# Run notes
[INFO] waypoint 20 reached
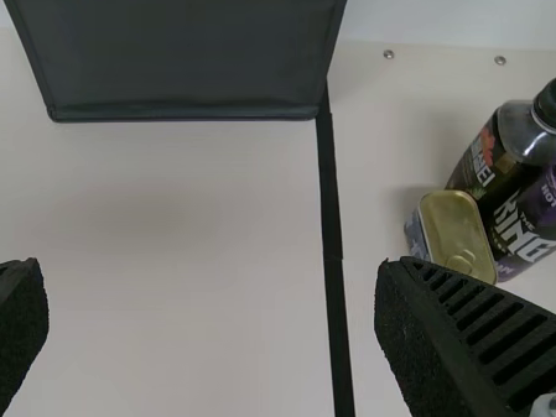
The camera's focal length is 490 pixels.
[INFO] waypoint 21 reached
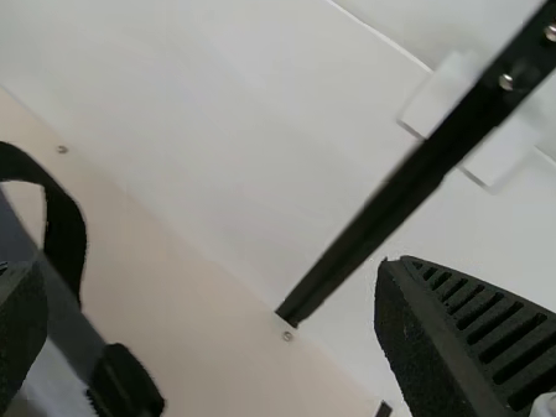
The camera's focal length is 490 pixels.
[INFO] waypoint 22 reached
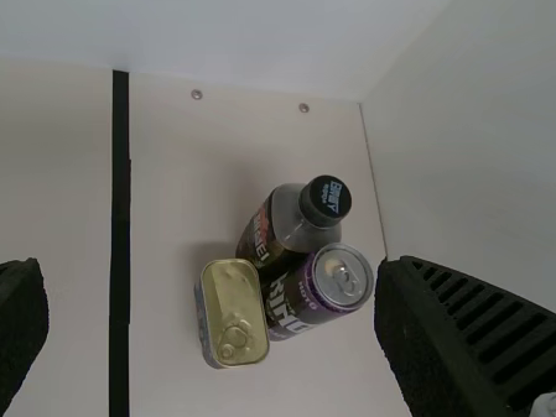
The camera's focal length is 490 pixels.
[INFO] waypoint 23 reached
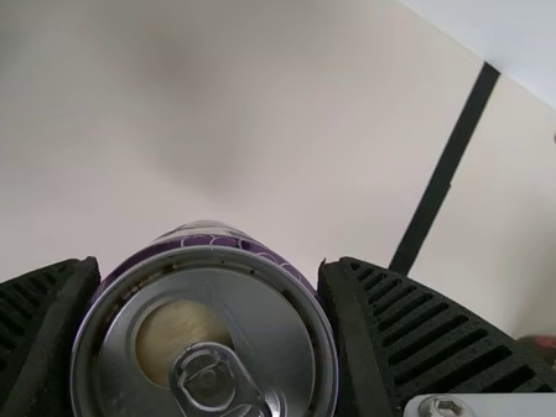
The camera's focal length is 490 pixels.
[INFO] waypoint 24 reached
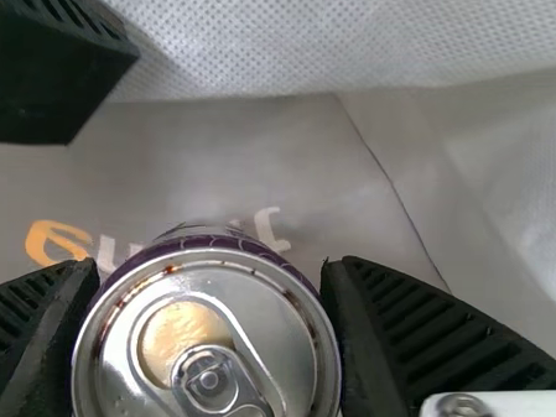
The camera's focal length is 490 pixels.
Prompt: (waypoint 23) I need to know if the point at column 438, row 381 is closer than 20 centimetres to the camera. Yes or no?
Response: yes

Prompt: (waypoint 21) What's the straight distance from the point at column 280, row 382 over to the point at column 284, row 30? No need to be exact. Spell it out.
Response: forty-three centimetres

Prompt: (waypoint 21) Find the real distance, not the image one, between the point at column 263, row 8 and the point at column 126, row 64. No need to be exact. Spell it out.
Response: twenty-one centimetres

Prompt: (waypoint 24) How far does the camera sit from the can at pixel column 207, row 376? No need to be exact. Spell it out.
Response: nine centimetres

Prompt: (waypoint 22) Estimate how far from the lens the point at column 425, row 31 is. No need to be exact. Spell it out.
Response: fifty-six centimetres

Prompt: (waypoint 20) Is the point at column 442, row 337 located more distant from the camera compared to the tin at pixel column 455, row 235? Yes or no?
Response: no

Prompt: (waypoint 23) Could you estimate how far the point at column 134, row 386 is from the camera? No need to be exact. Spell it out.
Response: nine centimetres

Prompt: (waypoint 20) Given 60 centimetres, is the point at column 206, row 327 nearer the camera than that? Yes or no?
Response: yes

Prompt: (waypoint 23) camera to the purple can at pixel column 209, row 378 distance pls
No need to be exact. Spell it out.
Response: nine centimetres

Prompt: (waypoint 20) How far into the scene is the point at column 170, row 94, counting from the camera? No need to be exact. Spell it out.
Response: fifty centimetres

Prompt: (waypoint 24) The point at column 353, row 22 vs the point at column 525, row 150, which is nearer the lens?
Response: the point at column 353, row 22

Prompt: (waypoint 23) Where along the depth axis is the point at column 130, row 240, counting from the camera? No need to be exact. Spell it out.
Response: thirty-five centimetres

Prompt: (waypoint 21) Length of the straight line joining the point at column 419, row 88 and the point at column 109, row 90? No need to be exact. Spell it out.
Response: thirty-nine centimetres

